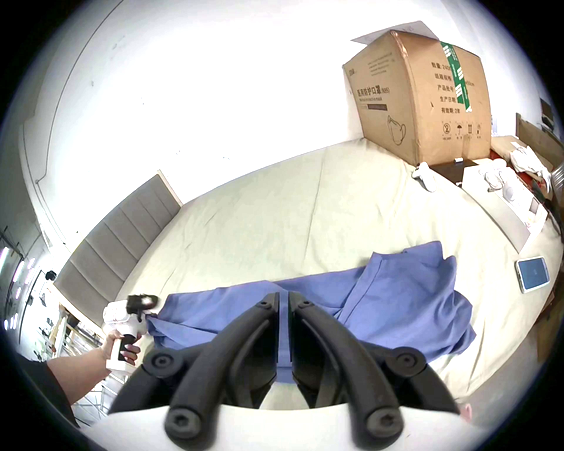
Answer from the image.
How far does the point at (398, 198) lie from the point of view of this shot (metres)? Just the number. 0.370
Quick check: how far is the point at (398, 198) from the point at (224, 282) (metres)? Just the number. 0.496
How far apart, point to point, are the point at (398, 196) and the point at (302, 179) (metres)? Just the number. 0.389
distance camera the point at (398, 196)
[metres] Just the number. 0.372
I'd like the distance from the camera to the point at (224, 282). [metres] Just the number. 0.377
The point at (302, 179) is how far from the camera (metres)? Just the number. 0.668
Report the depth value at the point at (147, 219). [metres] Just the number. 0.905
